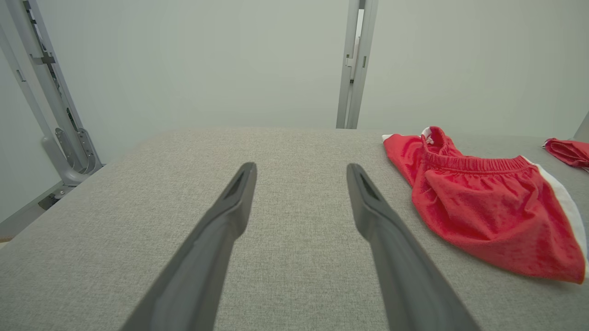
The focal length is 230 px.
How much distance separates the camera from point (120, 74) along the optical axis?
76.3 cm

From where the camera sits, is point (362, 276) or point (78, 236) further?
point (78, 236)

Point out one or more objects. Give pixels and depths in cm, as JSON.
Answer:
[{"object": "garment", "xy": [483, 202], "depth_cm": 21.3}]

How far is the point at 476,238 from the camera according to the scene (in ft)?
0.707

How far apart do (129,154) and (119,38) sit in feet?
1.789

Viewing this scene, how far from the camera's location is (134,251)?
228mm

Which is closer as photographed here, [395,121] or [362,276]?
[362,276]

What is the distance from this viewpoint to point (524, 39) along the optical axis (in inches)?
27.24

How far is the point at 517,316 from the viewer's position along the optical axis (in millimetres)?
182

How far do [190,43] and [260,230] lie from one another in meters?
0.716

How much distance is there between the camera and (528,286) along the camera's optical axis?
201 mm

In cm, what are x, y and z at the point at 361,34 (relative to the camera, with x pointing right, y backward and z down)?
(21.3, -70.4, -38.9)

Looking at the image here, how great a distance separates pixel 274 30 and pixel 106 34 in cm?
54.9

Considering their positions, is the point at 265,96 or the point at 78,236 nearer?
the point at 78,236

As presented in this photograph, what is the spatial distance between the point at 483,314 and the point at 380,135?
34.5cm

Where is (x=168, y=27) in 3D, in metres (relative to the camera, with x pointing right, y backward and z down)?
(-0.400, -0.697, -0.412)

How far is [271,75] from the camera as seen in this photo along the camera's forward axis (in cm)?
77.0

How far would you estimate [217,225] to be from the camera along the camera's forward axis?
0.239ft
